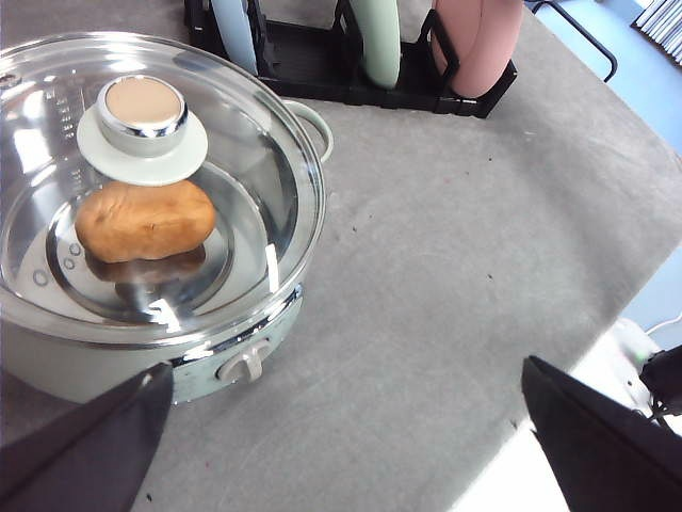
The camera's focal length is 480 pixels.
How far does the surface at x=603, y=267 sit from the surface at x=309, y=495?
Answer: around 0.469 m
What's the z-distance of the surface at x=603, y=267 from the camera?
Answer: around 0.629 m
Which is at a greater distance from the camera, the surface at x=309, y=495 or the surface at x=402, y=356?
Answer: the surface at x=402, y=356
